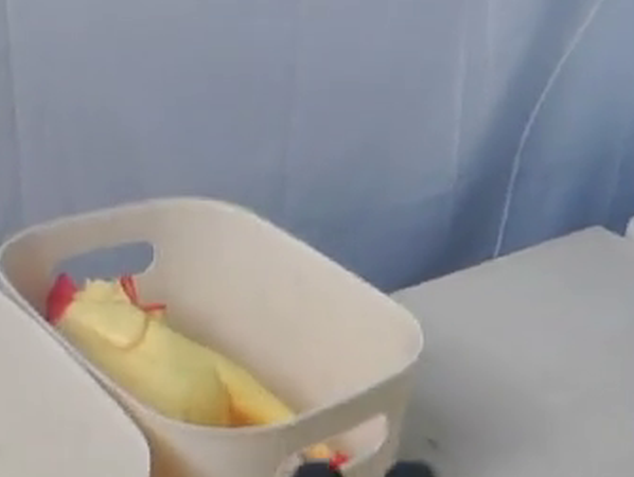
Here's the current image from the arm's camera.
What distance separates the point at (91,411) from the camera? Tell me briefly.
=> Measured from the camera, the point at (91,411) is 461mm away.
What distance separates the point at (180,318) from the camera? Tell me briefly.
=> Measured from the camera, the point at (180,318) is 688mm away.
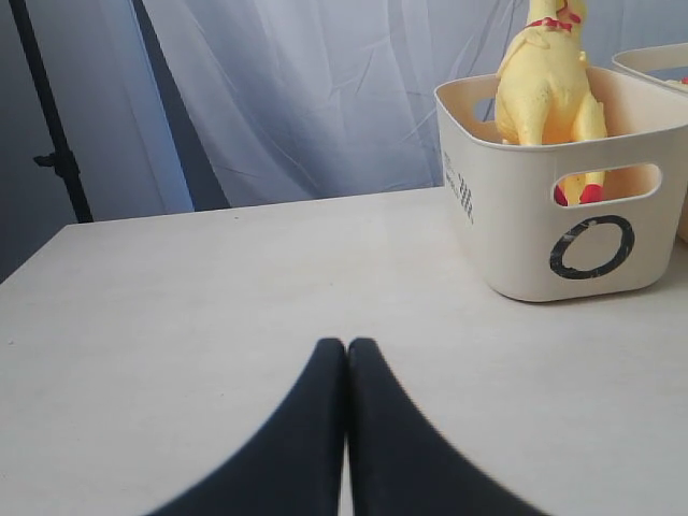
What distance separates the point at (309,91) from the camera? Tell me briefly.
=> Measured from the camera, the point at (309,91) is 826mm away.
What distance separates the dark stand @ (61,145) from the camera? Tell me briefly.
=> Measured from the camera, the dark stand @ (61,145) is 800mm away.
